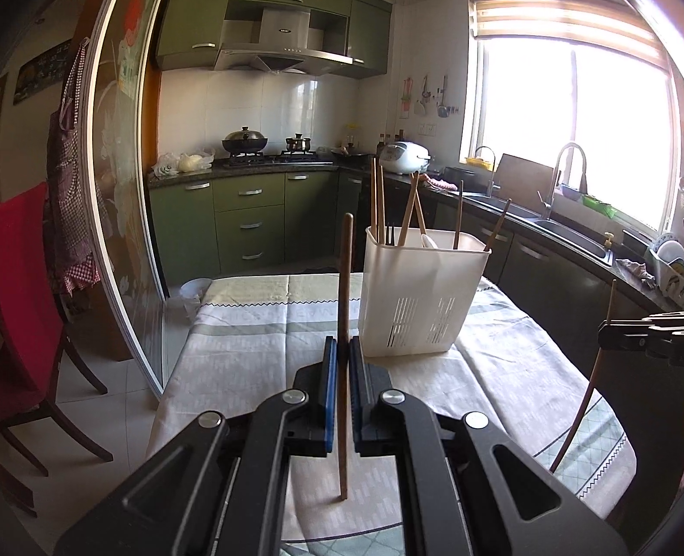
Operator: distance camera pixel column 401, row 171
1. 5.10m
2. 2.77m
3. 1.50m
4. 0.82m
Robot: 3
Operator: camera distance: pixel column 371, row 133 less than pixel column 297, row 181?
1. Yes
2. No
Robot: 2
Operator: Compare pixel column 282, row 215 with pixel column 215, row 217: which one is closer to the camera?
1. pixel column 215, row 217
2. pixel column 282, row 215
Robot: 1
Operator: Next: pixel column 497, row 313 or pixel column 164, row 98, which is closer to the camera?
1. pixel column 164, row 98
2. pixel column 497, row 313
Robot: 2
